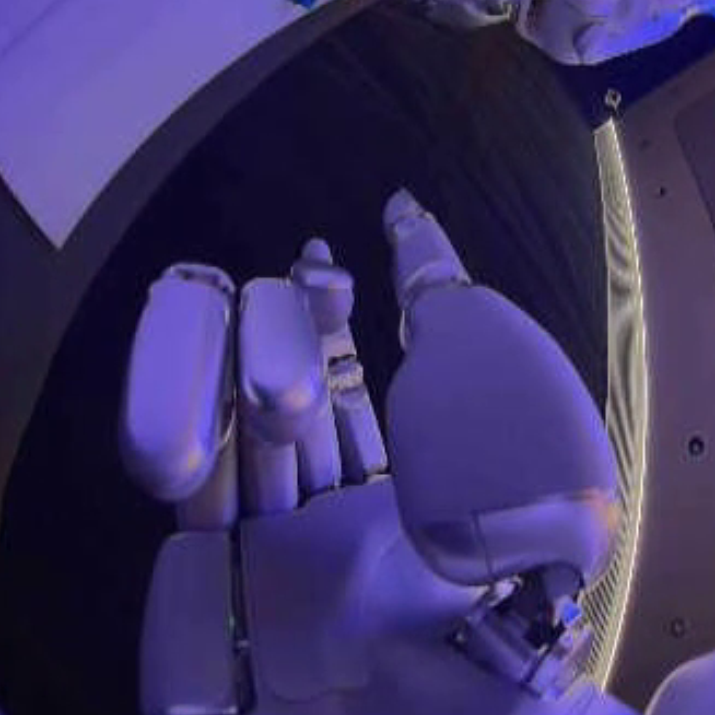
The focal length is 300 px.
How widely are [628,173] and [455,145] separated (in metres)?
1.82

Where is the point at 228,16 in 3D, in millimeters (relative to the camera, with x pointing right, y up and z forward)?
(-97, 183, 138)

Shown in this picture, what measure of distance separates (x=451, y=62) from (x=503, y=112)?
0.34 m

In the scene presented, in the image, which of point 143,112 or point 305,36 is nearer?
point 143,112

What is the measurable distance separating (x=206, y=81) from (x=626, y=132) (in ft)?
9.86

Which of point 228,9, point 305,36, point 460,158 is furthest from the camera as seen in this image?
point 460,158

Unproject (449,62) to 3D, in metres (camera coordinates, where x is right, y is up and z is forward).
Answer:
(0.362, 0.974, 0.924)

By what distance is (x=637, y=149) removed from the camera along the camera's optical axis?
1.37 metres

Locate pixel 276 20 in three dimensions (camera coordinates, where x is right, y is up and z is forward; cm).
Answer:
(-8.1, 23.4, 18.7)

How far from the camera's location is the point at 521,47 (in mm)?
1316

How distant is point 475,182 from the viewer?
0.90 meters

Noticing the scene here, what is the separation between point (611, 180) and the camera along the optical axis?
1.53 metres

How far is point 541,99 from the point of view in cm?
129.5

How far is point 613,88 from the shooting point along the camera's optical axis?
4.955 ft

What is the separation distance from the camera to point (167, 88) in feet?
0.47

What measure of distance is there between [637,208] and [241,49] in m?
2.35

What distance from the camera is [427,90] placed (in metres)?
0.84

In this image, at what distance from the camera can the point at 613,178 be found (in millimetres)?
1517

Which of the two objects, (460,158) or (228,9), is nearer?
(228,9)

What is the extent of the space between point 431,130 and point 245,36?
828 millimetres

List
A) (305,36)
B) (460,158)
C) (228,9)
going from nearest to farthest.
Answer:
(228,9)
(305,36)
(460,158)

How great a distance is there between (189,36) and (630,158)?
2756 millimetres
